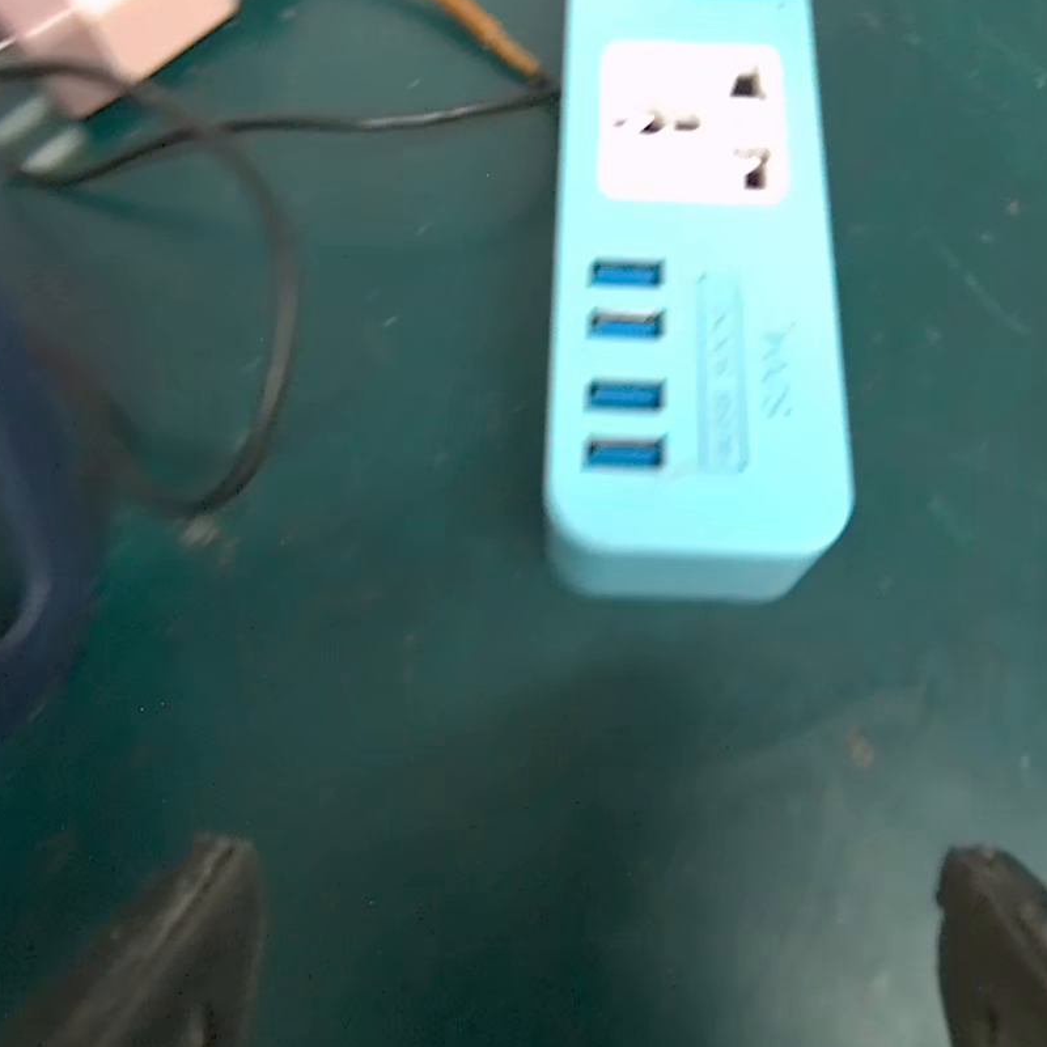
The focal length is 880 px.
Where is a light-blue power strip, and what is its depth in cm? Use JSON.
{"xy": [695, 435], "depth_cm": 13.9}
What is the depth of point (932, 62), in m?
0.20
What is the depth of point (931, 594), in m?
0.16
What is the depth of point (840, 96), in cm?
20.0
